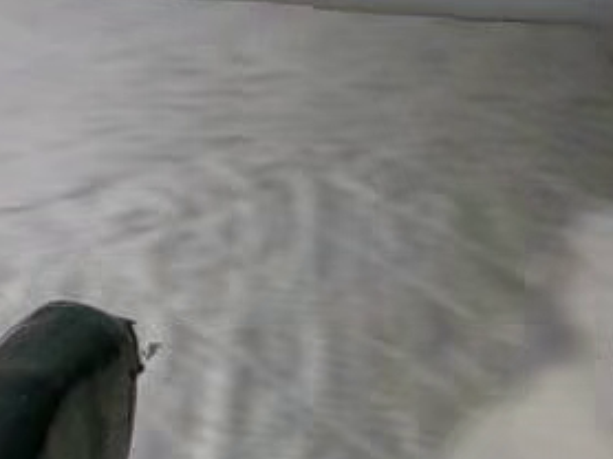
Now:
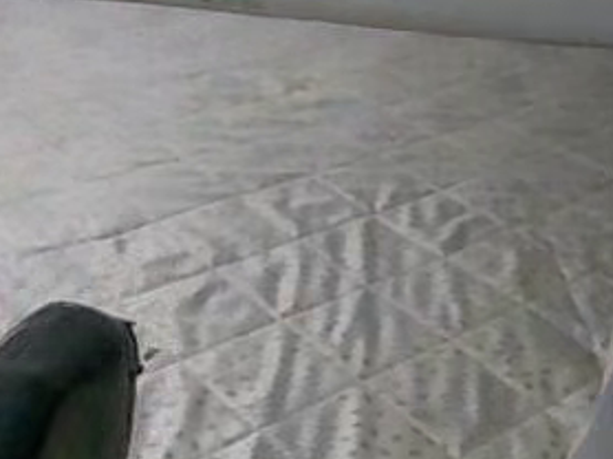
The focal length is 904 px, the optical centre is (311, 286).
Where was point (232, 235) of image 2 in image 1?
[191, 192]
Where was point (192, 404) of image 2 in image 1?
[174, 339]
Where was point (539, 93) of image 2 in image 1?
[461, 63]
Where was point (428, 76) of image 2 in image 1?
[359, 49]
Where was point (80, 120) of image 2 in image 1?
[35, 93]
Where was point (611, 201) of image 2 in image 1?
[531, 155]
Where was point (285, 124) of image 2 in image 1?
[231, 94]
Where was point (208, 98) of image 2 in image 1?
[155, 71]
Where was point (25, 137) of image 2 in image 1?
out of view
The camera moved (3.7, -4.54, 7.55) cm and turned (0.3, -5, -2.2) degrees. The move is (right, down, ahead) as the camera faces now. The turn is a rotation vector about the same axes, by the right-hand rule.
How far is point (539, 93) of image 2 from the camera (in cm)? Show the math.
Same point in image 1: (461, 63)
Lens distortion: small
Corrected for the turn = (461, 63) rotated by (-0.3, 5, 2.2) degrees = (552, 71)
Shift in y = 71 - 93 = -22 px
Pixels from centre = 71 - 286 = -215 px
Depth = (focal length * move down - pixels from centre * move ahead) / shift = (904 * (-4.54) - (-215) * 7.55) / (-22) = (-4104.16 - (-1623.25)) / (-22) = -2480.91 / (-22) = 112.8 cm
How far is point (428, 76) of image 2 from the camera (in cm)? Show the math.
Same point in image 1: (359, 49)
Lens distortion: small
Corrected for the turn = (359, 49) rotated by (-0.3, 5, 2.2) degrees = (448, 56)
Shift in x = 448 - 428 = 20 px
Pixels from centre = 448 - 311 = 137 px
Depth = (focal length * move right - pixels from centre * move ahead) / shift = (904 * 3.7 - 137 * 7.55) / 20 = (3344.8 - 1034.35) / 20 = 2310.45 / 20 = 115.5 cm
